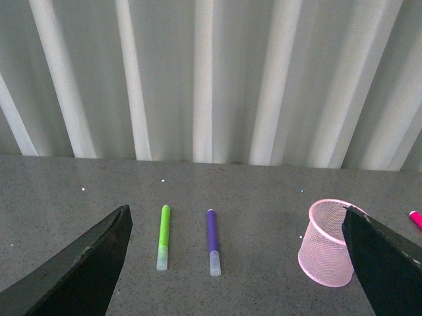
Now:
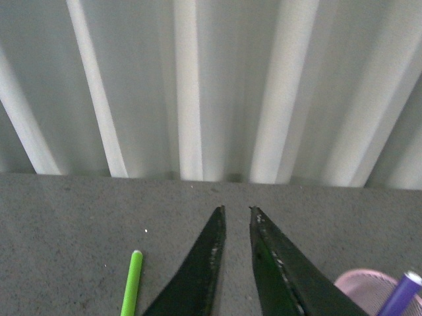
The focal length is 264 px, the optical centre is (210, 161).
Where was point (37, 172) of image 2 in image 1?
[77, 156]
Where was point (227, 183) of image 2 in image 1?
[231, 164]
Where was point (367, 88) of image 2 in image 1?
[337, 88]
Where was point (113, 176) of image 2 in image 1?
[138, 159]
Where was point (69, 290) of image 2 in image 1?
hidden
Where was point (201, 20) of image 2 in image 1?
[215, 37]
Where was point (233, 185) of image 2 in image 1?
[236, 166]
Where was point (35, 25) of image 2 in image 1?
[91, 40]
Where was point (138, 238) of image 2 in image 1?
[165, 199]
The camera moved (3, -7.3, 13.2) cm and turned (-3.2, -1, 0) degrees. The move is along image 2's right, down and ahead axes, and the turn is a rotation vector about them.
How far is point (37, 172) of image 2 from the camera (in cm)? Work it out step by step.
Same point in image 1: (77, 156)
Lens distortion: small
Without the rotation = (77, 156) rotated by (3.2, 1, 0) degrees = (82, 141)
Shift in x = 82 - 37 = 45 px
Pixels from centre = 82 - 210 = -128 px
Depth = (focal length · move right - pixels from centre · move ahead) / shift = (264 · 3 - (-128) · 13.2) / 45 = (792 - (-1689.6)) / 45 = 2481.6 / 45 = 55.1 cm
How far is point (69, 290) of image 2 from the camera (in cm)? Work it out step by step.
Same point in image 1: hidden, so can't triangulate
Depth by eye ≈ 34.1 cm
